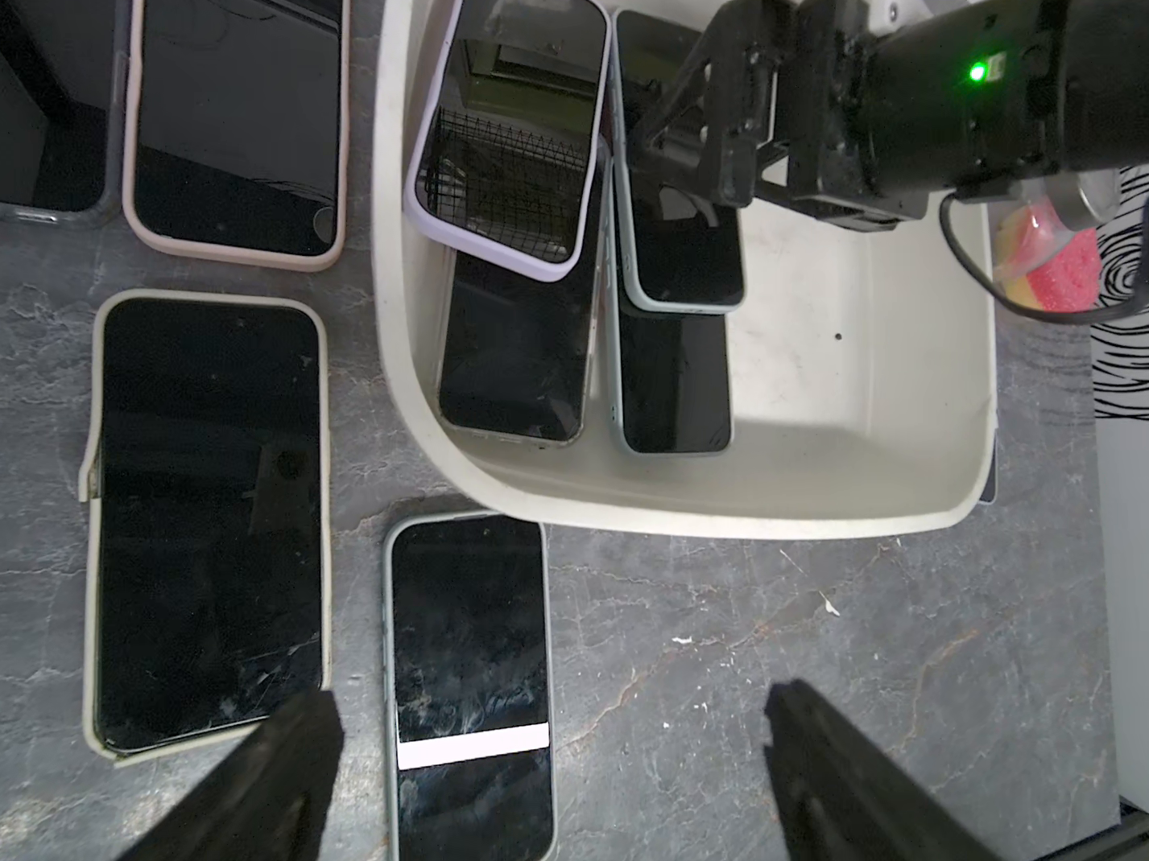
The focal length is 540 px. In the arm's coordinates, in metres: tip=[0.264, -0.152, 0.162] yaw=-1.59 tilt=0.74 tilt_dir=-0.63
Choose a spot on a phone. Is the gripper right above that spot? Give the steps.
Phone: at (466, 596)
Where the gripper would land: (383, 567)
Offset right in the picture: about 0.035 m
Offset up in the picture: about -0.015 m
Picture right, in the arm's axes = (cos(yaw), sin(yaw)) = (cos(-1.59), sin(-1.59)) = (-0.019, -1.000)
Picture up, in the arm's axes = (-sin(yaw), cos(yaw)) = (1.000, -0.019)
Move = offset right * picture right + offset up * picture up = 0.035 * (-0.019, -1.000) + (-0.015) * (1.000, -0.019) = (-0.016, -0.035) m
New position = tip + move = (0.264, -0.152) + (-0.016, -0.035) = (0.248, -0.187) m
Distance to move = sqrt((-0.016)^2 + (-0.035)^2) = 0.038 m
Lined up (within 0.02 m)? 0.038 >= 0.02, so no
